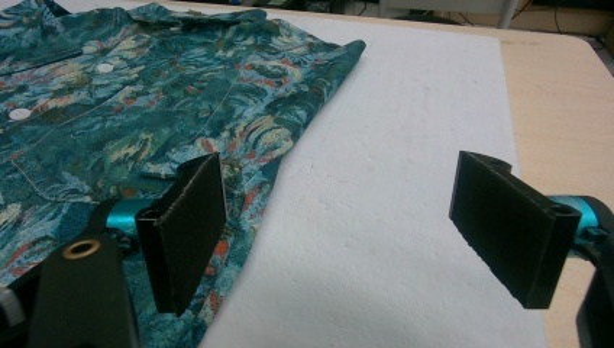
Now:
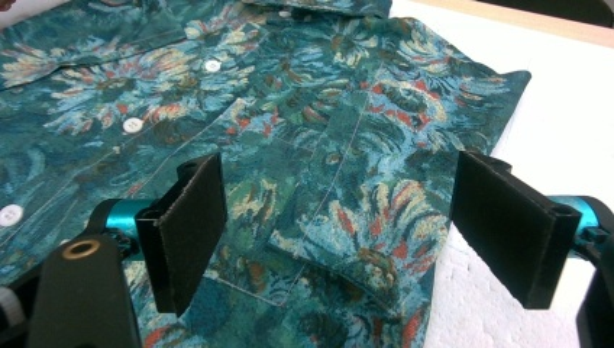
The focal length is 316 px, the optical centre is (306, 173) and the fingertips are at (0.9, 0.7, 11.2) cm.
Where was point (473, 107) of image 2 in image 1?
[321, 67]
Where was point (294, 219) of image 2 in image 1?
[165, 152]
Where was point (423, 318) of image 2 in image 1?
[261, 190]
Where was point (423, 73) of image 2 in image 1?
[288, 54]
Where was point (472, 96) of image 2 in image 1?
[322, 61]
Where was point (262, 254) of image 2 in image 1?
[136, 182]
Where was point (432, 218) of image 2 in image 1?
[275, 130]
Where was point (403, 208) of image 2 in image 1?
[254, 129]
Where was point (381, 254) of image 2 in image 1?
[233, 159]
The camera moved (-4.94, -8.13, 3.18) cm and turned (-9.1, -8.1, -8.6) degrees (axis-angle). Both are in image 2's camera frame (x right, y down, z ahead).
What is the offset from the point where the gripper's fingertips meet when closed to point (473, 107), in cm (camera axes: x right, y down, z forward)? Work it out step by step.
Match in image 1: (321, 67)
Lens distortion: small
Without the rotation = (321, 67) rotated by (9.1, 8.1, 8.6) degrees = (390, 12)
Disparity in y = 12 - 107 = -95 px
Pixels from centre = 12 - 173 = -161 px
Depth = (focal length * move down - pixels from centre * move ahead) / disparity = (316 * (-8.13) - (-161) * 3.18) / (-95) = (-2569.08 - (-511.98)) / (-95) = -2057.1 / (-95) = 21.7 cm
Right of the camera = (x - centre x) * depth / focal length = (473 - 306) * 21.7 / 316 = 11.5 cm
Down from the camera = (y - centre y) * depth / focal length = (107 - 173) * 21.7 / 316 = -4.5 cm
Offset = (right, down, depth) - fingertips = (11.5, -4.5, 21.7) - (0.9, 0.7, 11.2) = (10.6, -5.2, 10.5) cm
Between the fingers? no
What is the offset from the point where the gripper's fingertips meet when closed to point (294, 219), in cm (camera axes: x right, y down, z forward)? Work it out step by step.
Match in image 1: (165, 152)
Lens distortion: small
Without the rotation = (165, 152) rotated by (9.1, 8.1, 8.6) degrees = (221, 86)
Disparity in y = 86 - 219 = -133 px
Pixels from centre = 86 - 173 = -87 px
Depth = (focal length * move down - pixels from centre * move ahead) / disparity = (316 * (-8.13) - (-87) * 3.18) / (-133) = (-2569.08 - (-276.66)) / (-133) = -2292.42 / (-133) = 17.2 cm
Right of the camera = (x - centre x) * depth / focal length = (294 - 306) * 17.2 / 316 = -0.7 cm
Down from the camera = (y - centre y) * depth / focal length = (219 - 173) * 17.2 / 316 = 2.5 cm
Offset = (right, down, depth) - fingertips = (-0.7, 2.5, 17.2) - (0.9, 0.7, 11.2) = (-1.6, 1.8, 6.0) cm
Between the fingers? no
